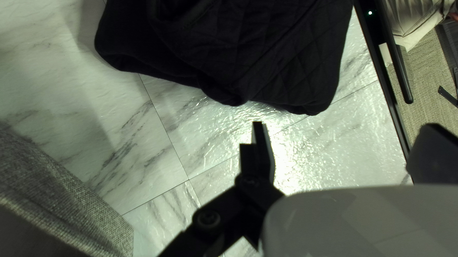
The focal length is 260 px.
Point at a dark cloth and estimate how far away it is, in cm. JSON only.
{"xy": [253, 50], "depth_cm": 20.5}
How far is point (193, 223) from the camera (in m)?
0.092
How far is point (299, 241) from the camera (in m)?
0.064
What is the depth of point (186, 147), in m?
0.279
